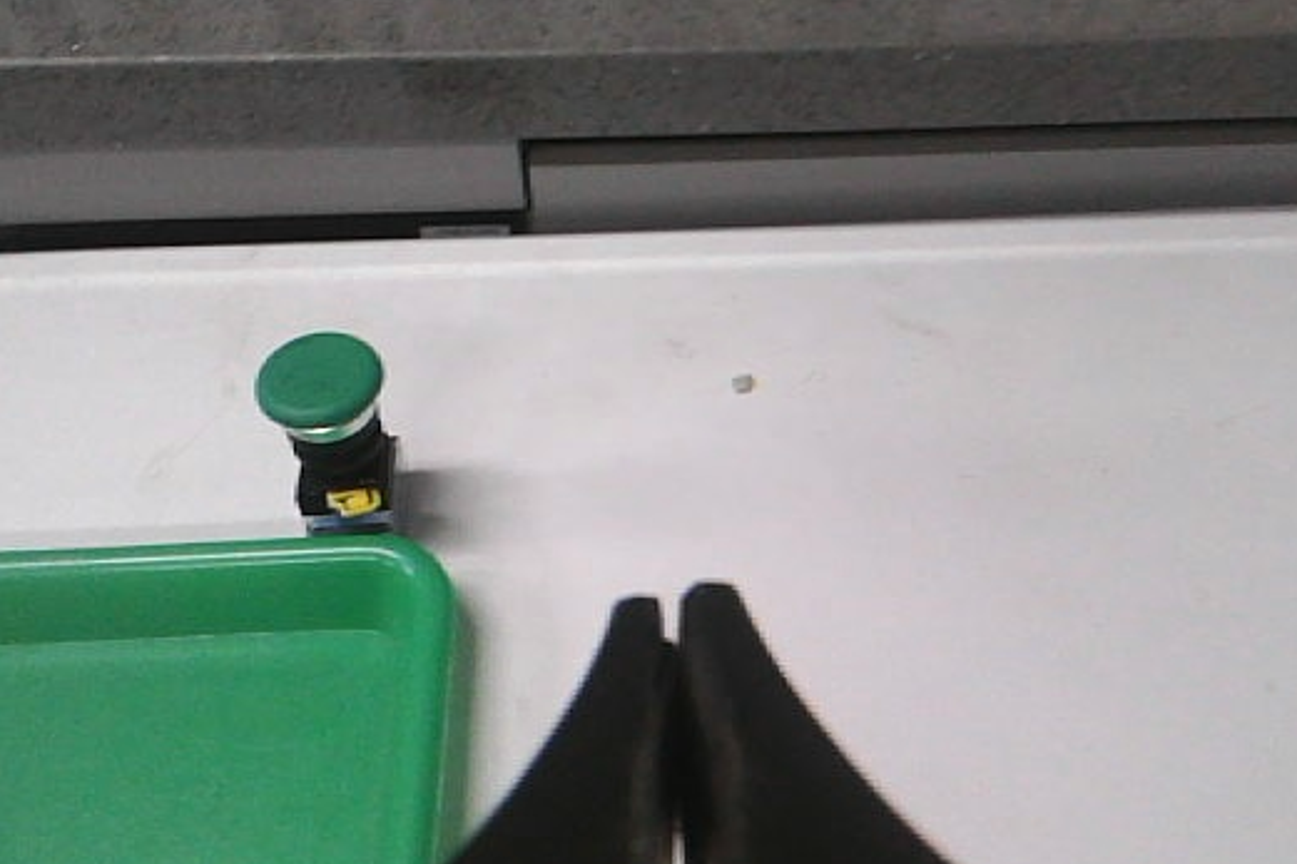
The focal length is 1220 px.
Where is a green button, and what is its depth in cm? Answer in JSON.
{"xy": [319, 379], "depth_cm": 37.6}
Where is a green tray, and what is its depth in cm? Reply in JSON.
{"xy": [160, 758], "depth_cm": 37.1}
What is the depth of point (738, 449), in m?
0.46
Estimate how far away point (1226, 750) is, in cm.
37.6
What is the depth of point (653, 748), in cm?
8.6
